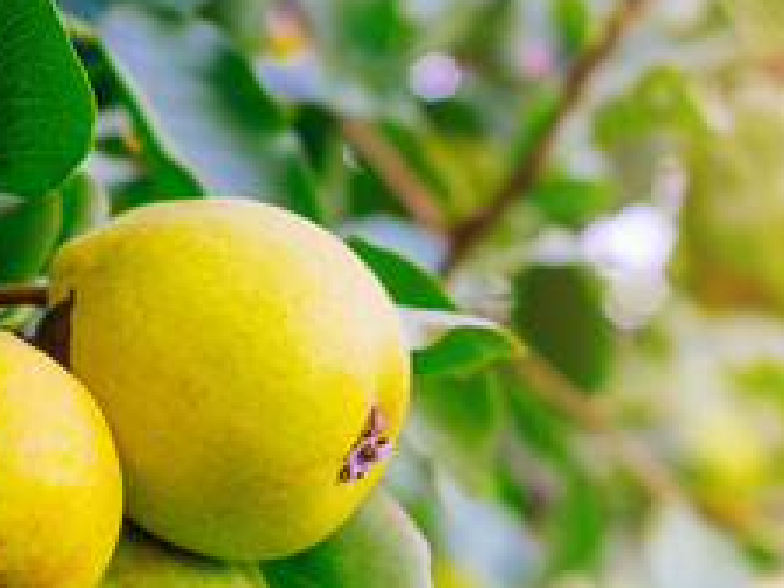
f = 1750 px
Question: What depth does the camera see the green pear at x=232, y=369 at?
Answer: 32.1 cm

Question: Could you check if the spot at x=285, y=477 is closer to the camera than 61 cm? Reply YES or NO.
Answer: YES

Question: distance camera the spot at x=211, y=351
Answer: 32.1 cm

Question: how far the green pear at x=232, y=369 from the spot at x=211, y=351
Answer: 0.5 cm

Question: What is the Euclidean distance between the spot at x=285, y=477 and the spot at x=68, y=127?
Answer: 7.9 cm

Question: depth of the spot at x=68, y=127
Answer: 33.7 cm

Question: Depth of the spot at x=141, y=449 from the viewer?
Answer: 32.9 cm

